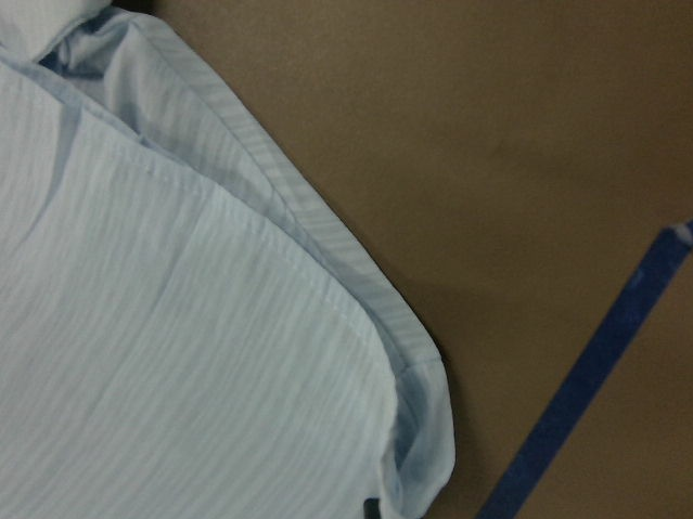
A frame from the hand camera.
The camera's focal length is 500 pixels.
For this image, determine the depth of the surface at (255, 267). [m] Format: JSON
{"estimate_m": 0.175}
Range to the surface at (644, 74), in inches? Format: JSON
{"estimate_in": 5.7}
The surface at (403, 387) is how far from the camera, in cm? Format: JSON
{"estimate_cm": 16.6}
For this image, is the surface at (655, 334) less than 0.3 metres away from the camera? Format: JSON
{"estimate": true}
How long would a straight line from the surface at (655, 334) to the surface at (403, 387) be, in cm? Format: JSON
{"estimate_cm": 7.9}
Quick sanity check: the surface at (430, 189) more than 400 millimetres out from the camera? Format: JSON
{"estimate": false}
